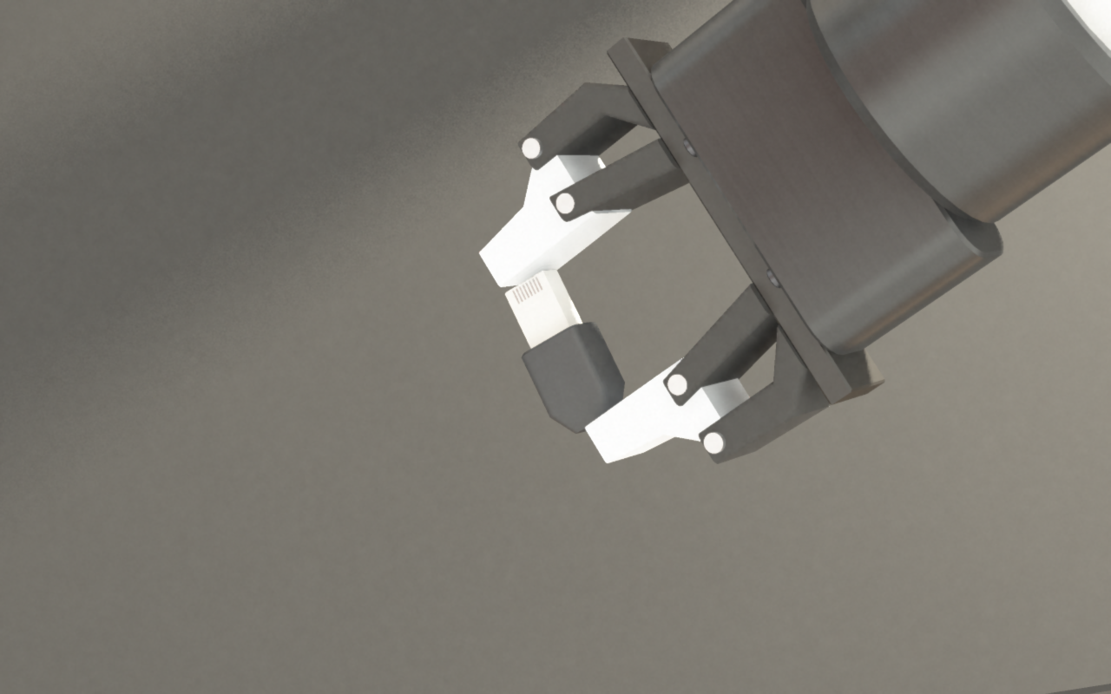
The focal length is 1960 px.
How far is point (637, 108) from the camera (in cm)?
42.9
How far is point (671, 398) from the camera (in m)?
0.433
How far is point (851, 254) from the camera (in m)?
0.406
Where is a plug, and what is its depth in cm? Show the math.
Pixel: (565, 353)
Endpoints: (528, 278), (596, 418)
Apparent size = sqrt((596 - 528)^2 + (418 - 278)^2) = 156 px
True size: about 3.6 cm
Depth = focal length * true size / apparent size = 1960 * 3.6 / 156 = 45.2 cm
